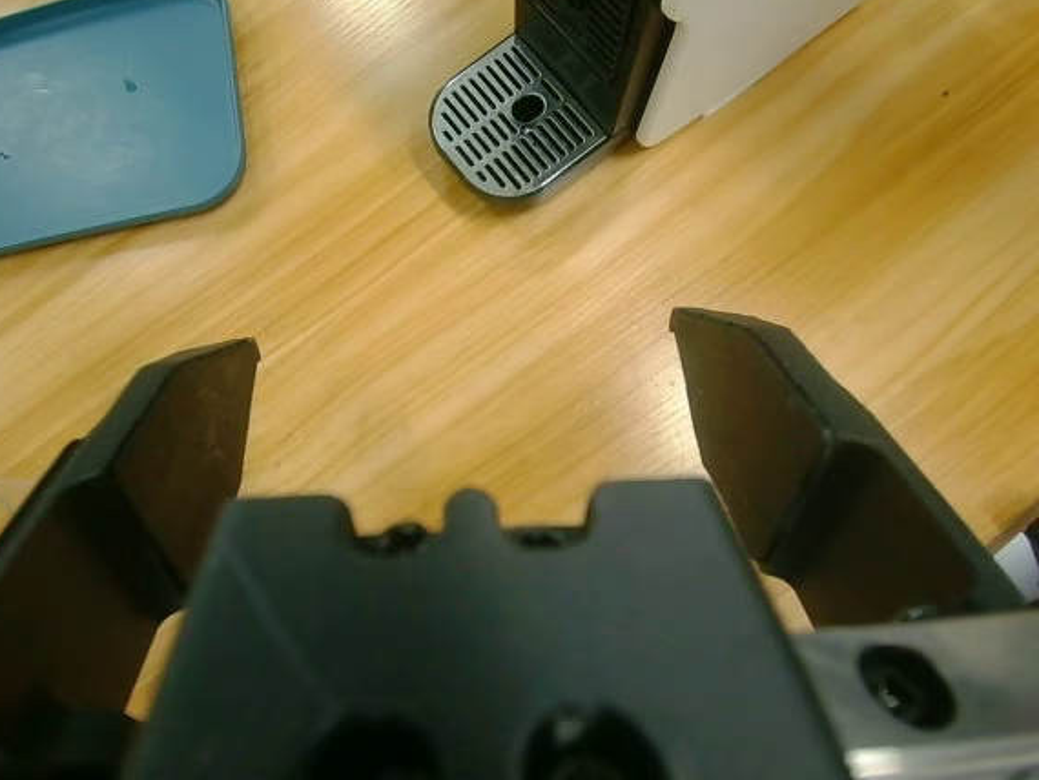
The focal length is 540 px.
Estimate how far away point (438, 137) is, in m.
0.299
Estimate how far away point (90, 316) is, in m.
0.324
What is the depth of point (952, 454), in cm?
27.7
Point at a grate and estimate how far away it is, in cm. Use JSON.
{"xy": [511, 128], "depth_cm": 29.9}
